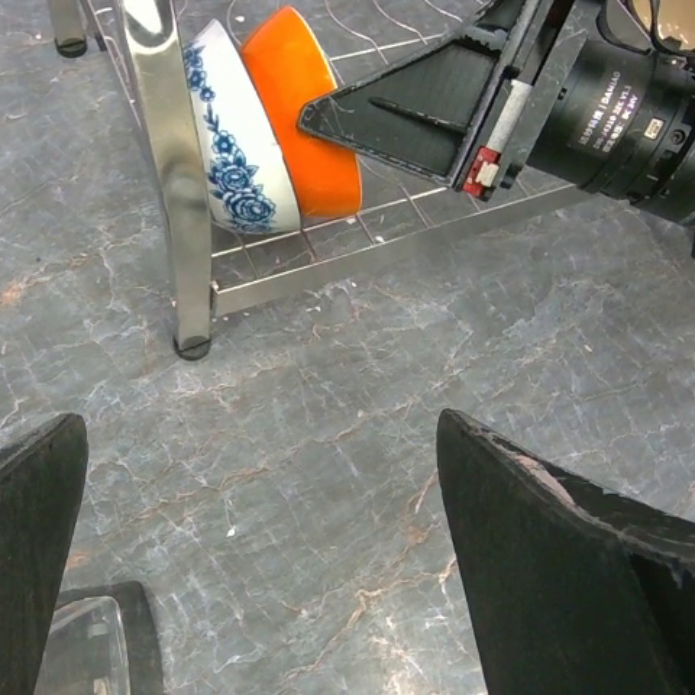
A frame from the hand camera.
Query: Tell me which way, left or right, the TCP should go for the orange bowl at [281, 51]. Answer in JSON.
Result: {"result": "right"}
Query: gripper pushed 40 cm where it points... still short of the orange bowl at [281, 51]? Answer in JSON.
Result: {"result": false}
